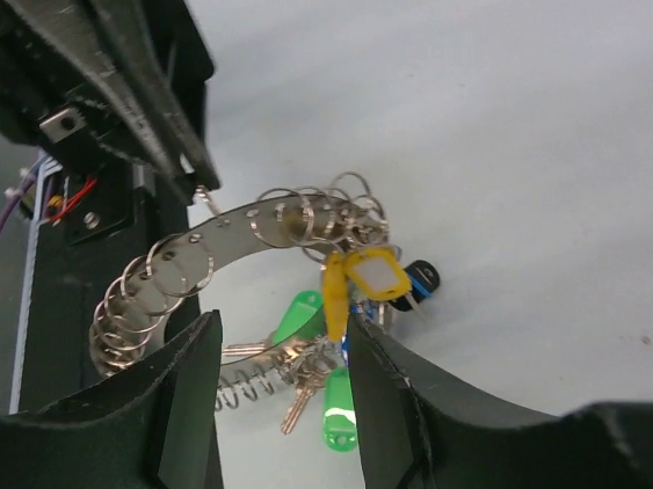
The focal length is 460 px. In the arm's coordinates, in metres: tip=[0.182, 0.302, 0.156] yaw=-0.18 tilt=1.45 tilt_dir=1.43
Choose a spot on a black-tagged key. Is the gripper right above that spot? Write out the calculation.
Black-tagged key: at (425, 276)
Going straight down, the gripper lands at: (361, 421)
Error right in the image ≈ 0.050 m
Error up in the image ≈ 0.079 m
Image right, in the arm's axes = (cos(yaw), sin(yaw)) = (cos(-0.18), sin(-0.18)) = (0.984, -0.179)
Image up, in the arm's axes = (-sin(yaw), cos(yaw)) = (0.179, 0.984)
Move = error right * image right + error up * image up = 0.050 * (0.984, -0.179) + 0.079 * (0.179, 0.984) = (0.063, 0.069) m
Target = tip + move = (0.182, 0.302) + (0.063, 0.069) = (0.245, 0.371) m
Distance to move = sqrt(0.063^2 + 0.069^2) = 0.093 m
Lined up (within 0.02 m)? 0.093 >= 0.02, so no
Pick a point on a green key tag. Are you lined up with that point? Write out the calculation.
Green key tag: at (340, 421)
Going straight down, the gripper lands at: (361, 421)
Error right in the image ≈ -0.010 m
Error up in the image ≈ -0.001 m
Image right, in the arm's axes = (cos(yaw), sin(yaw)) = (cos(-0.18), sin(-0.18)) = (0.984, -0.179)
Image up, in the arm's axes = (-sin(yaw), cos(yaw)) = (0.179, 0.984)
Move = error right * image right + error up * image up = -0.010 * (0.984, -0.179) + (-0.001) * (0.179, 0.984) = (-0.010, 0.001) m
Target = tip + move = (0.182, 0.302) + (-0.010, 0.001) = (0.172, 0.303) m
Distance to move = sqrt((-0.010)^2 + 0.001^2) = 0.010 m
Lined up (within 0.02 m)? 0.010 < 0.02, so yes
